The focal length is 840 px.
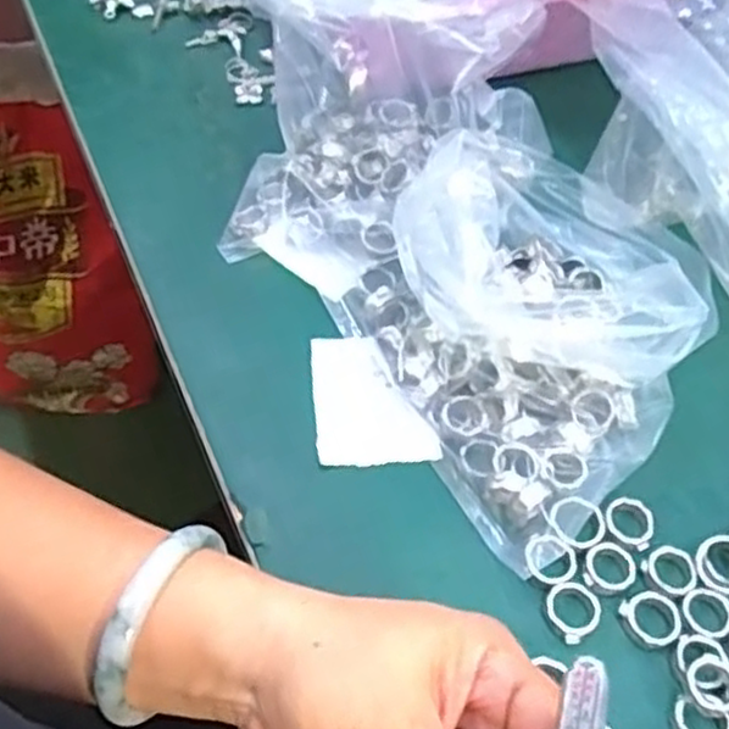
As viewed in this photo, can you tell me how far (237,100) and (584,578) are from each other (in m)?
0.353

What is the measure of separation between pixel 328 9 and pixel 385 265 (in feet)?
0.409

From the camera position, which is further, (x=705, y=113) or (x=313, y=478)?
(x=705, y=113)

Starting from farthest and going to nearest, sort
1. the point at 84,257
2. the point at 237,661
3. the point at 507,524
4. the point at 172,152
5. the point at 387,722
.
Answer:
1. the point at 84,257
2. the point at 172,152
3. the point at 507,524
4. the point at 237,661
5. the point at 387,722

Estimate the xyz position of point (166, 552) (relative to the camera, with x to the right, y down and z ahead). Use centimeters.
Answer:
(-6.5, 6.2, 27.9)

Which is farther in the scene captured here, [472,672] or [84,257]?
[84,257]

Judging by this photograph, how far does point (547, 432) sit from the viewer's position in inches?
14.99

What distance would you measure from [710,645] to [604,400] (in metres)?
0.112

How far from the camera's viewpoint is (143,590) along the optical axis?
0.270 m

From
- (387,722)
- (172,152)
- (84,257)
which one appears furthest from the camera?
(84,257)

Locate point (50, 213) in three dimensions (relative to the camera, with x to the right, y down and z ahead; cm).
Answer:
(-37.6, -18.0, 100.9)

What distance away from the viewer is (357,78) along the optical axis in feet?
1.381

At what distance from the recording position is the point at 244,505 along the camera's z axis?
1.204ft

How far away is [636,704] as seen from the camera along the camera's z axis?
1.074 feet

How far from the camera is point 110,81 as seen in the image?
20.68 inches

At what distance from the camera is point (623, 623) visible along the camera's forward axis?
1.136ft

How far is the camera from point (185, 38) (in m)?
0.562

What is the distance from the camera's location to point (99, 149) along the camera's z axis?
1.604ft

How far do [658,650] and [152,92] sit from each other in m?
0.427

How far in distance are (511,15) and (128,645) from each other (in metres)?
0.324

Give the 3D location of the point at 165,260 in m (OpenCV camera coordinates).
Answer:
(-0.105, -0.055, 0.445)

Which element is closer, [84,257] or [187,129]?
[187,129]

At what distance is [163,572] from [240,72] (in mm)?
368
